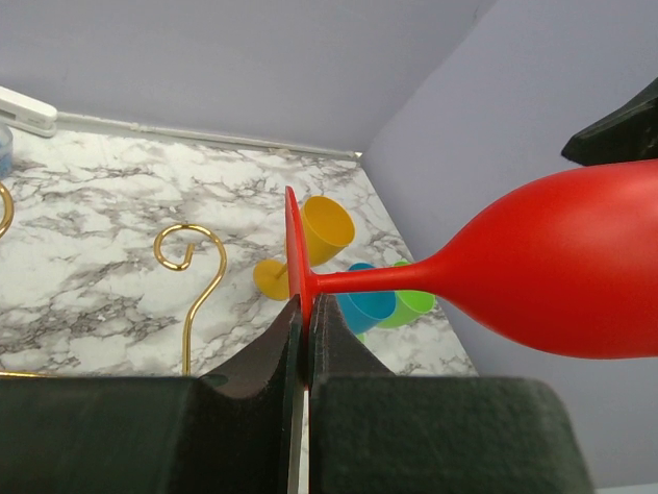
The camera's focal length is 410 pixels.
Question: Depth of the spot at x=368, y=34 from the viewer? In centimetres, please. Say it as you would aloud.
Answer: seventy-four centimetres

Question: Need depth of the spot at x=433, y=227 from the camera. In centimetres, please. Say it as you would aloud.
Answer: ninety-three centimetres

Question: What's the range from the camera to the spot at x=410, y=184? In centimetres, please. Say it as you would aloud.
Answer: ninety-seven centimetres

